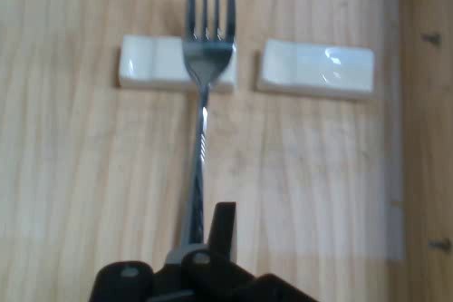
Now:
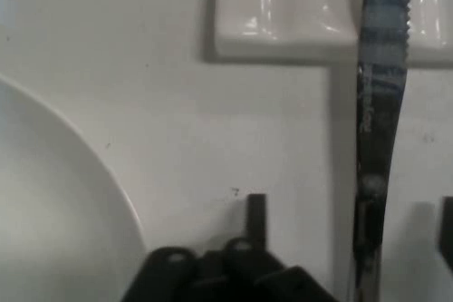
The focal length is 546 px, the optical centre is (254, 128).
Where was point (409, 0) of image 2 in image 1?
out of view
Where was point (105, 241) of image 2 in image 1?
out of view
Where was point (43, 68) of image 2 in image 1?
out of view
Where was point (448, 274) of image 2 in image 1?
out of view
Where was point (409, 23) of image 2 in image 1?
out of view
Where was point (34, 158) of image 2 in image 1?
out of view
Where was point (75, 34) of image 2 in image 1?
out of view
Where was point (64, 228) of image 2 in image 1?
out of view
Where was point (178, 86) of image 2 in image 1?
out of view
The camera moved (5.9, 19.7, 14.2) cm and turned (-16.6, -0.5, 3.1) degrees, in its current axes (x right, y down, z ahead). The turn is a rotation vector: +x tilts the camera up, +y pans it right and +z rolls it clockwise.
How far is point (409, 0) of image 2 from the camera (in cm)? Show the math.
Match in image 1: out of view, so can't triangulate
Depth by eye ≈ 19.2 cm
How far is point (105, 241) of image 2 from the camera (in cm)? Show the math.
Match in image 1: out of view, so can't triangulate
Depth by eye ≈ 18.5 cm
